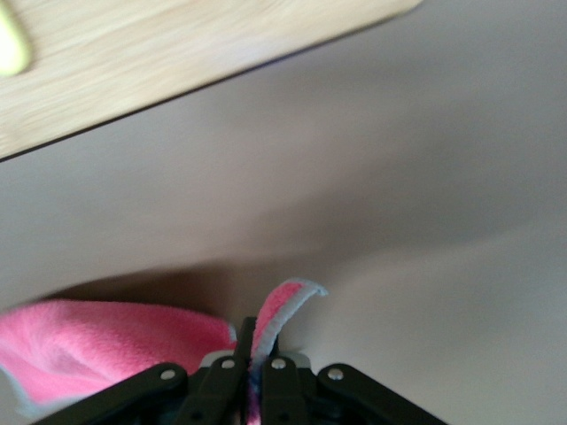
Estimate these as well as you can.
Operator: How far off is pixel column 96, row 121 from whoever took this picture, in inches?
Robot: 7.0 in.
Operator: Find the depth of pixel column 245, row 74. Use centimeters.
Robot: 18.1 cm or so.
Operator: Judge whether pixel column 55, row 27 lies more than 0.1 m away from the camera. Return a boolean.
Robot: true
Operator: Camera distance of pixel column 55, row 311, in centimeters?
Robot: Roughly 18.9 cm.
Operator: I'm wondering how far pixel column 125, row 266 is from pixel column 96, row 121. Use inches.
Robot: About 3.7 in.
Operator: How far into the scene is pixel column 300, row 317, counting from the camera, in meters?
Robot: Pixel column 300, row 317 sits about 0.248 m away.
